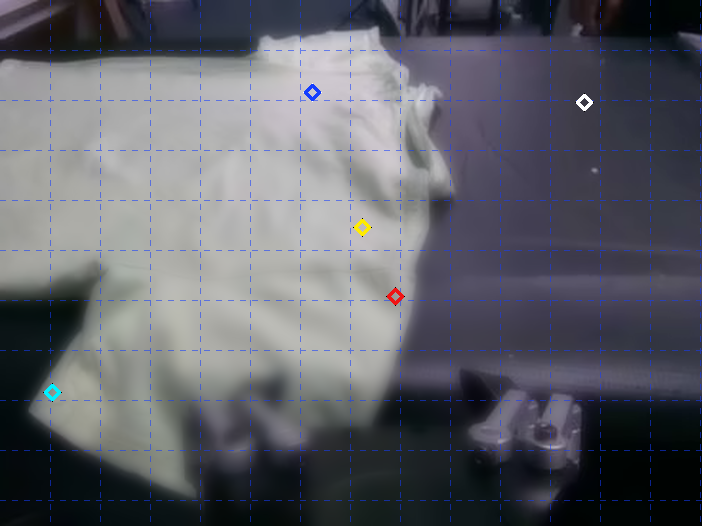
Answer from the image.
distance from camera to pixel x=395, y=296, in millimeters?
Approximately 281 mm
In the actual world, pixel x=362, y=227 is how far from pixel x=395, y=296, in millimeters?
Approximately 67 mm
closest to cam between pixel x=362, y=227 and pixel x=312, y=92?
Pixel x=362, y=227
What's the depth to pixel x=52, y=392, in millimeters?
Approximately 247 mm
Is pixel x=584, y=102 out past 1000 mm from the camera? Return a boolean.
False
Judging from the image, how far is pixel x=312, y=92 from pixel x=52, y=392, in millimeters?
Approximately 382 mm
